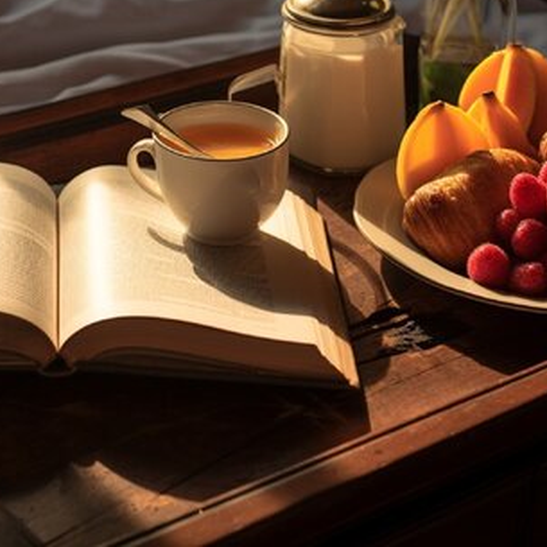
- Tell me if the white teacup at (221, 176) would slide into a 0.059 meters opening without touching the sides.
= no
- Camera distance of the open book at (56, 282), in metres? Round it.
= 1.2
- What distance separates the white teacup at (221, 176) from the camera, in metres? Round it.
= 1.2
